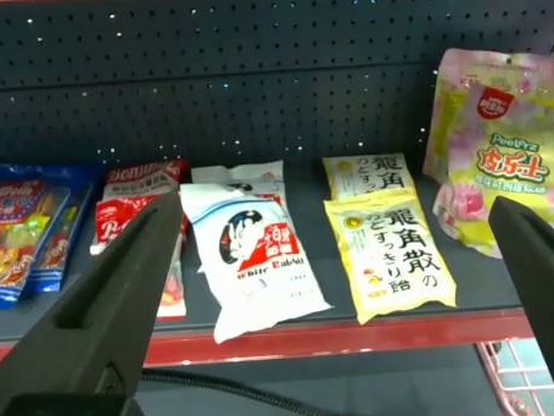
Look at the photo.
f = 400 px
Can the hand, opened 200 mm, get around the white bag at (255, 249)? yep
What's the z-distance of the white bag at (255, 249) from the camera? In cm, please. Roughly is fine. 46 cm
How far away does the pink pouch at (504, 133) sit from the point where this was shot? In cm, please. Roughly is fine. 44 cm
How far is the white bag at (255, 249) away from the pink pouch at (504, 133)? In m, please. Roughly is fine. 0.31 m
